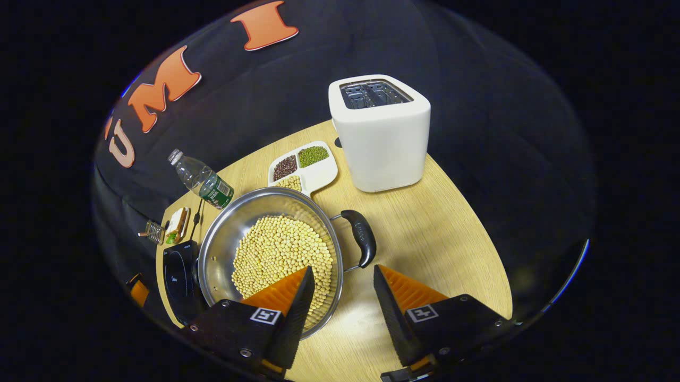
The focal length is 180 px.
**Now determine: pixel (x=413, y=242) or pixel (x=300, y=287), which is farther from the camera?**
pixel (x=413, y=242)

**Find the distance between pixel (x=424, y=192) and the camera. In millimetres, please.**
260 mm

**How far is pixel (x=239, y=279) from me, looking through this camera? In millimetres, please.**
253 mm

